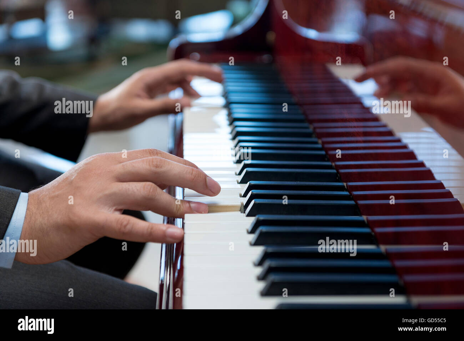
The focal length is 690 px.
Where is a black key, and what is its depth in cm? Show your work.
Pixel: (332, 284)
Endpoints: (265, 285), (400, 284)
Span in the image = sqrt((400 - 265)**2 + (285 - 284)**2) = 135 px
Real span ~ 9.3 cm
Distance = focal length * real span / span in the image = 690 * 9.3 / 135 = 47.5 cm
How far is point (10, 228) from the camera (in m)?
0.554
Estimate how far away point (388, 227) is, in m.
0.517
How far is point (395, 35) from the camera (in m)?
0.601
